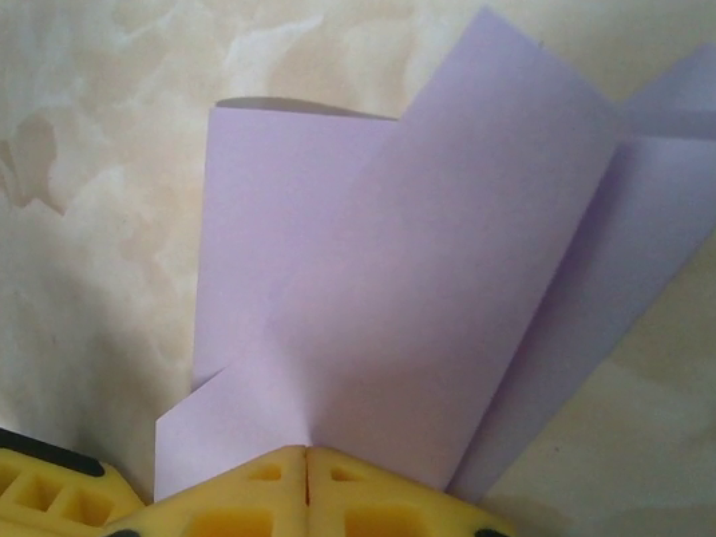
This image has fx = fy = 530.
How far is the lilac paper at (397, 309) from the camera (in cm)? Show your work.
Actual size ≈ 3.4 cm
Opposite edges: (316, 246), (495, 387)
Apparent size = √((495 - 316)² + (387 - 246)²) = 228 px
Distance = focal length · actual size / apparent size = 530 · 3.4 / 228 = 7.9 cm
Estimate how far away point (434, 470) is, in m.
0.077
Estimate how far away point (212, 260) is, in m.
0.105
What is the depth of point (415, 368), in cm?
7.6
